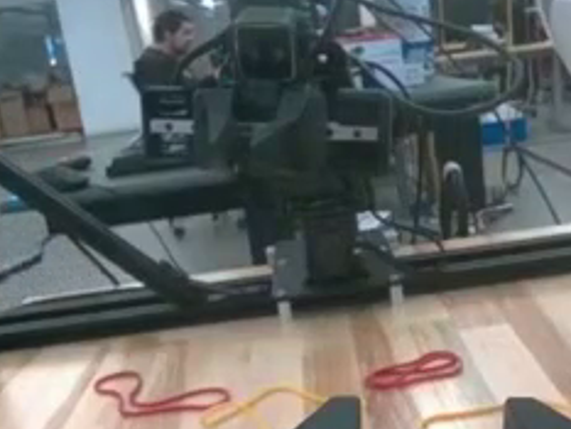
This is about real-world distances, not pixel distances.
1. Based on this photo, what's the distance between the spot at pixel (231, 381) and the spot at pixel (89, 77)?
About 4.109 m
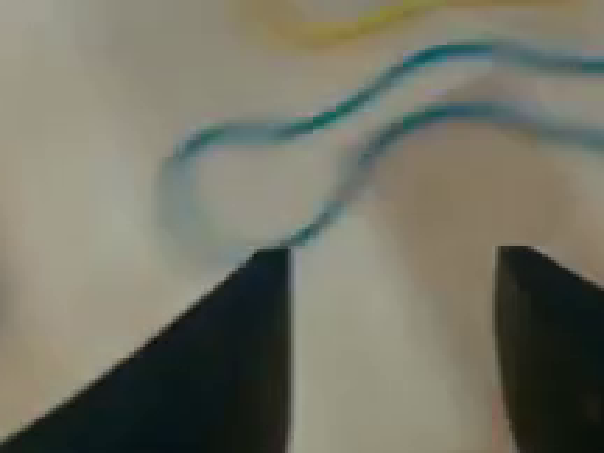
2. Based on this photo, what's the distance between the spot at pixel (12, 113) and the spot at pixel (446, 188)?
About 0.119 m
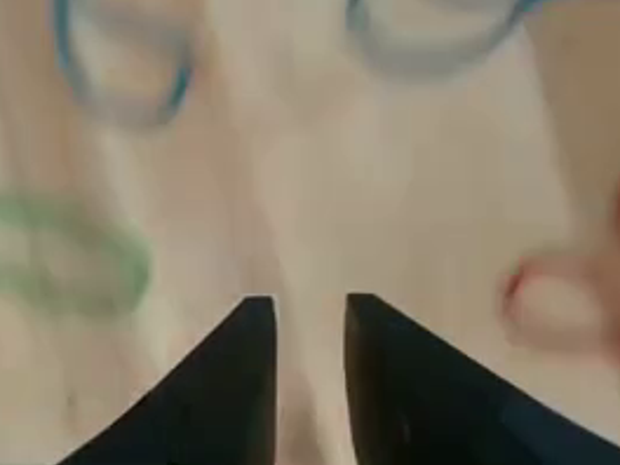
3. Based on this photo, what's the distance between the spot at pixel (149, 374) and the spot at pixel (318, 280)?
About 0.062 m
